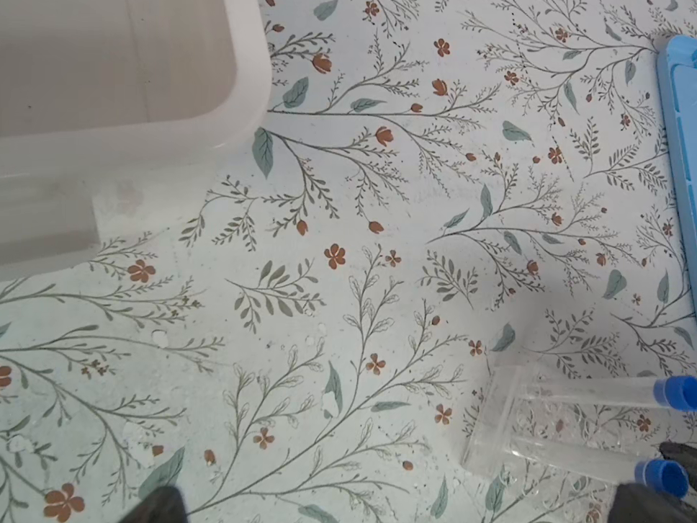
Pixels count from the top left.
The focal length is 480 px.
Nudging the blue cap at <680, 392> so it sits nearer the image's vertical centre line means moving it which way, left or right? Left
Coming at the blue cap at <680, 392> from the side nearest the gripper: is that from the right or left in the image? Left
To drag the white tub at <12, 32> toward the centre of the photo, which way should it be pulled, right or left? Right
